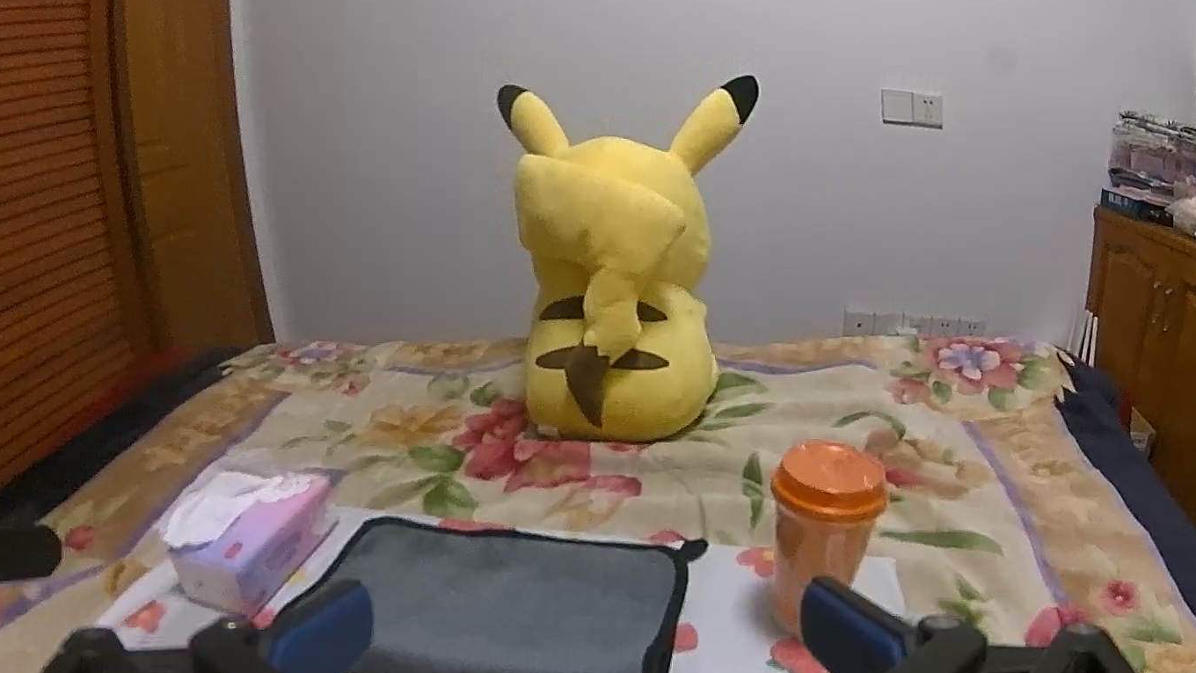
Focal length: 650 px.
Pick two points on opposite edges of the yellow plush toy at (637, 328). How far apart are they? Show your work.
True span ≈ 35.9 cm
Opposite edges: (630, 140), (642, 441)
Span in pixels = √((642 - 630)² + (441 - 140)²) = 301 px
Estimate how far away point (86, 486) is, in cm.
65.5
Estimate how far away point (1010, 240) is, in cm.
145.4
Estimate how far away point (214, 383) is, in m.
0.94
